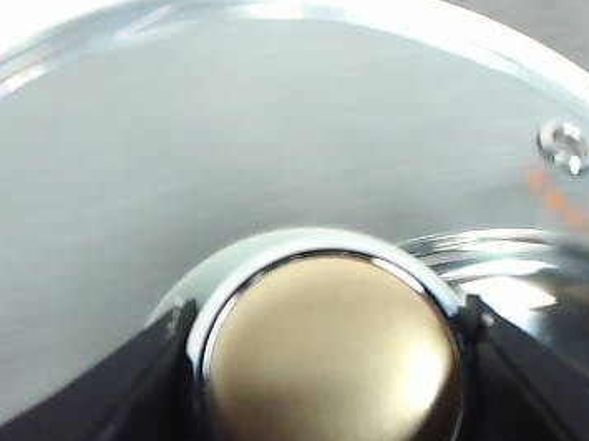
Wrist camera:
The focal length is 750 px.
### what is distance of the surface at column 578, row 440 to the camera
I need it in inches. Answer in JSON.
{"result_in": 3}

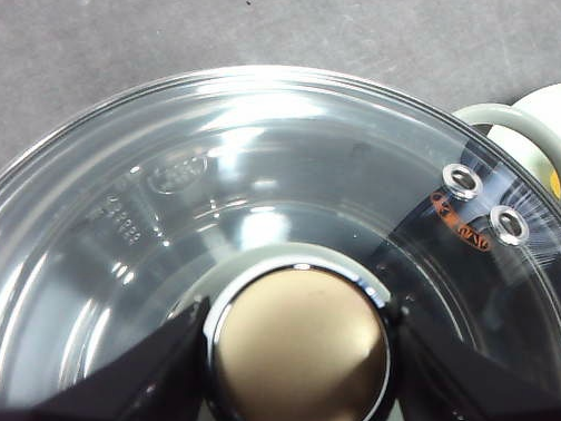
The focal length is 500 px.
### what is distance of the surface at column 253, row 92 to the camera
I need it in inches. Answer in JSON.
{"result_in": 7}

